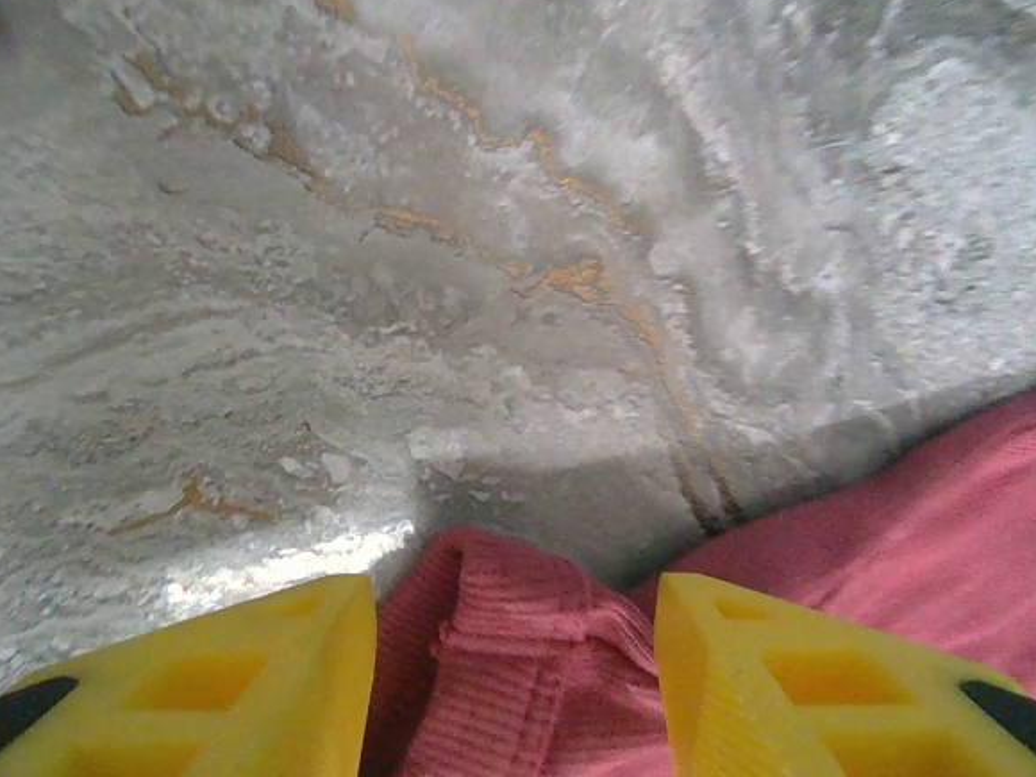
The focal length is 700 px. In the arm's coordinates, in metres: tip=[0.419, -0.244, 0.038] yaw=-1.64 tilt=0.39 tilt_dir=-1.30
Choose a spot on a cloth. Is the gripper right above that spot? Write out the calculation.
Cloth: pixel (518, 665)
Spot straight below the gripper: (478, 549)
Error right in the image ≈ 0.003 m
Error up in the image ≈ -0.017 m
Image right, in the arm's axes = (cos(yaw), sin(yaw)) = (cos(-1.64), sin(-1.64)) = (-0.069, -0.998)
Image up, in the arm's axes = (-sin(yaw), cos(yaw)) = (0.998, -0.069)
Move = error right × image right + error up × image up = 0.003 × (-0.069, -0.998) + (-0.017) × (0.998, -0.069) = (-0.017, -0.002) m
Target = tip + move = (0.419, -0.244) + (-0.017, -0.002) = (0.402, -0.246) m
Length of the move = √((-0.017)² + (-0.002)²) = 0.017 m
Lined up (within 0.02 m)? 0.017 < 0.02, so yes
